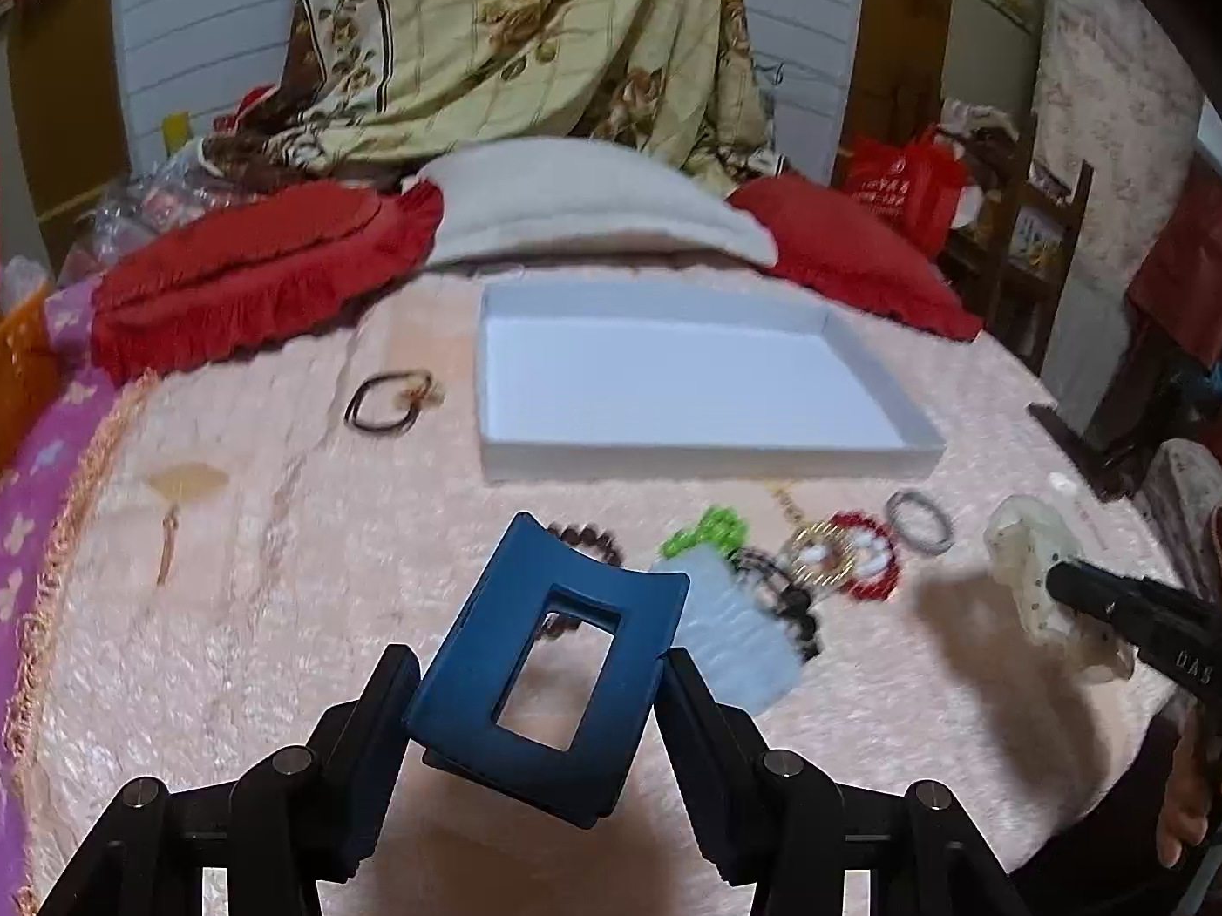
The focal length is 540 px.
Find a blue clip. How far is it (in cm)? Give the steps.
Pixel: (533, 578)
Opposite edges: (449, 630), (650, 708)
Apparent span = √((650 − 449)² + (708 − 630)²) = 216 px
Actual span ≈ 4.6 cm
Distance from the camera = focal length × actual span ÷ apparent span = 540 × 4.6 ÷ 216 = 11.5 cm
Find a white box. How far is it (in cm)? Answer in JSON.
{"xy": [640, 377], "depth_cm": 38.1}
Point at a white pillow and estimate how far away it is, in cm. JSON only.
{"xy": [539, 193], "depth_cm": 47.1}
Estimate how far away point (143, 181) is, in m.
0.623
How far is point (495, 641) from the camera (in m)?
0.116
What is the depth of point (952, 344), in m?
0.510
